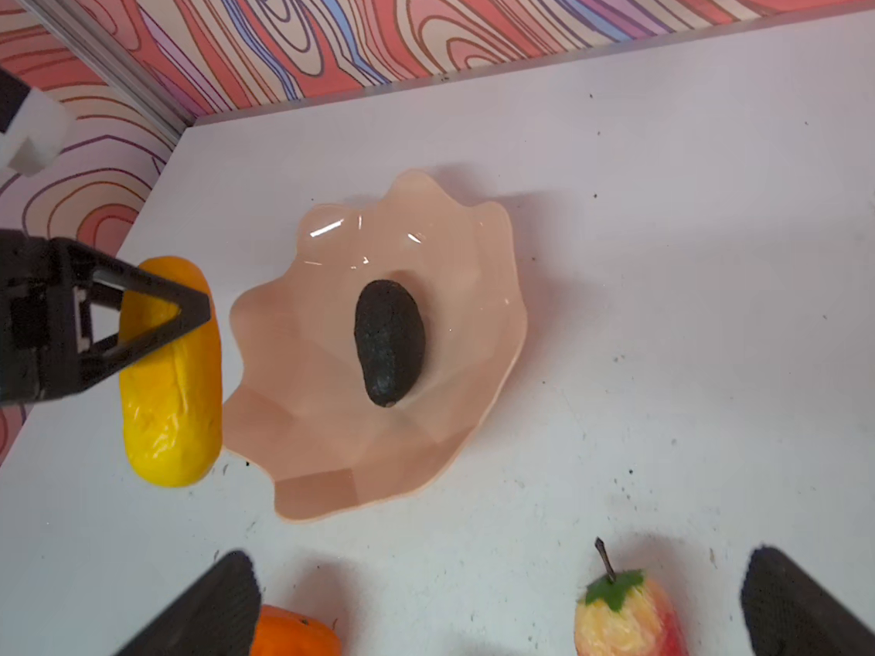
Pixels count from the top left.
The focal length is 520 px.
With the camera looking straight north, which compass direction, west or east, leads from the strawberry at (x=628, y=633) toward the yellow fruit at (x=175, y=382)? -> West.
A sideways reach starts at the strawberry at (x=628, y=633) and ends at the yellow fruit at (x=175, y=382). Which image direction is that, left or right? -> Left.
